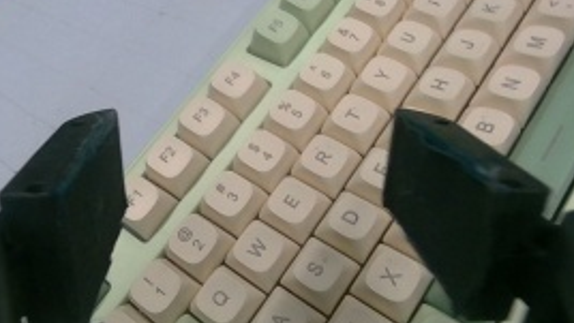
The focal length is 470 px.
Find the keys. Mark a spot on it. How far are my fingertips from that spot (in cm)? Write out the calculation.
Where the fingertips would meet: at (252, 153), depth ~ 10.8 cm
Keys: at (281, 227), depth ~ 14.9 cm
Ahead = object depth - fingertip depth = 14.9 - 10.8 = 4.1 cm
Right of the fingertips ~ 1.1 cm
Down from the fingertips ~ 2.2 cm
Straight-line distance = sqrt(ahead**2 + right**2 + down**2) = sqrt(4.1**2 + 1.1**2 + 2.2**2) = 4.8 cm
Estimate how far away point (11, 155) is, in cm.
24.7
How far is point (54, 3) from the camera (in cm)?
30.7
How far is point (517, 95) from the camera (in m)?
0.145
